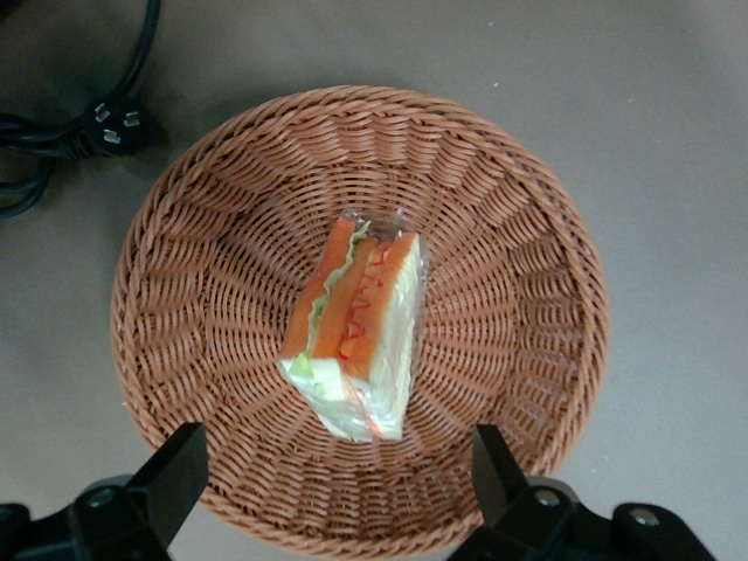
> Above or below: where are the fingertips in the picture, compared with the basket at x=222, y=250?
Below
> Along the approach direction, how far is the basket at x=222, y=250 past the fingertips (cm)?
Approx. 14.5 cm
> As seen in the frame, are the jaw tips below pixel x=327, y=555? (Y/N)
N
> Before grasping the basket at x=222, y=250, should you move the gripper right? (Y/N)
N
